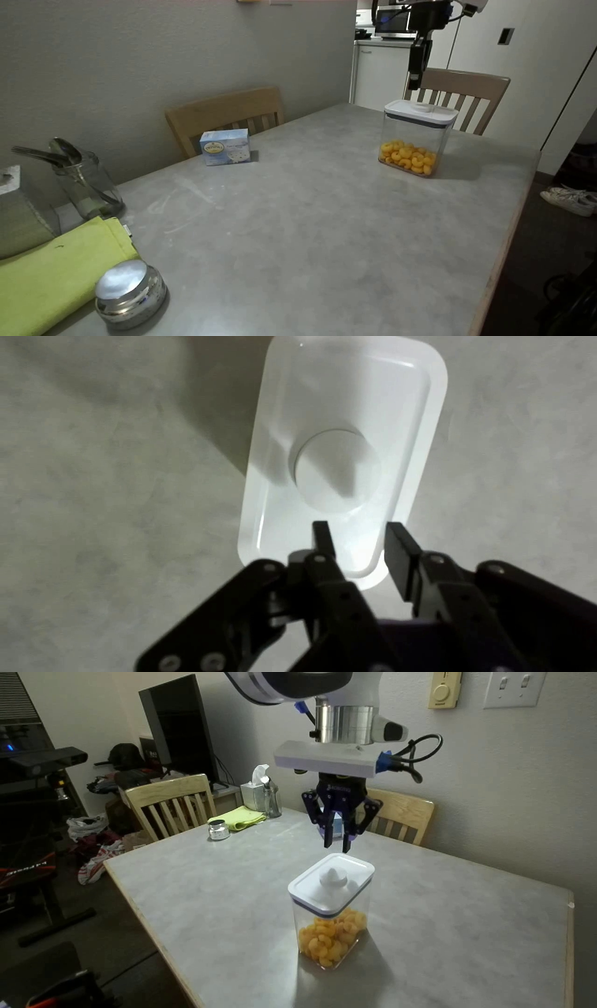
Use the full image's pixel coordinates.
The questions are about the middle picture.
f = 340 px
> Could you check if the light grey table located at (116, 499) is closer to the camera than 90 cm?
Yes
> What's the camera depth reading for the round button located at (337, 475)?
Roughly 20.5 cm
> Of the two, the white lid located at (289, 527) and point (153, 501), which is closest to the camera?
The white lid located at (289, 527)
> Which is farther out, point (574, 353) or point (272, 449)?
Point (574, 353)
